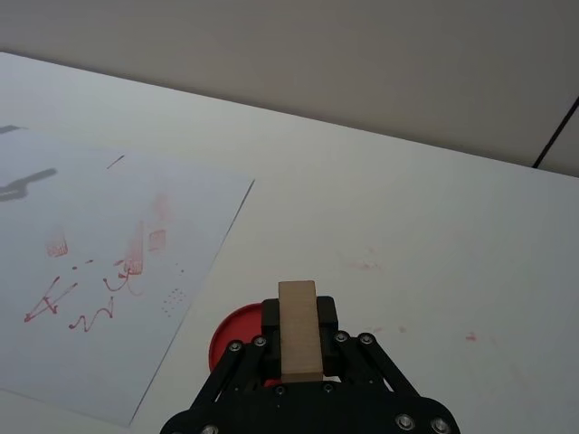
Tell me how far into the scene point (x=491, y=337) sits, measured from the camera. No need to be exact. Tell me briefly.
The camera is 245 mm from point (x=491, y=337).
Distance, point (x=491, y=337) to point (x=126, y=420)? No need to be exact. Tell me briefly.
It comes to 242 mm.
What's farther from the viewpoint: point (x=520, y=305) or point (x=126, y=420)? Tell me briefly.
Point (x=520, y=305), by depth.
